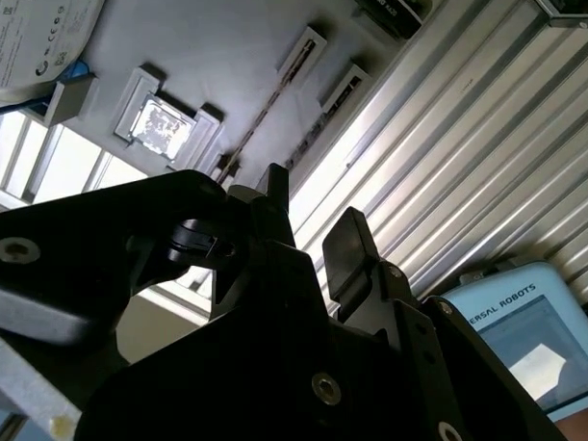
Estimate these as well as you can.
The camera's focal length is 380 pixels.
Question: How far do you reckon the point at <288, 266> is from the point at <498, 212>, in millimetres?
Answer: About 285 mm

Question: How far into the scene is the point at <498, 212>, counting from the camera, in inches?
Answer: About 12.4 in

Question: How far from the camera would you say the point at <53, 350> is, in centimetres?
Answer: About 6.3 cm

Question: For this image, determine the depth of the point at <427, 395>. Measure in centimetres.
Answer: About 7.0 cm

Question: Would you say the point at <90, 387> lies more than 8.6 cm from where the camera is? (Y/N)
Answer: N

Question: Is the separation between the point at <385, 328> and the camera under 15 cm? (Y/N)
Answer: Y

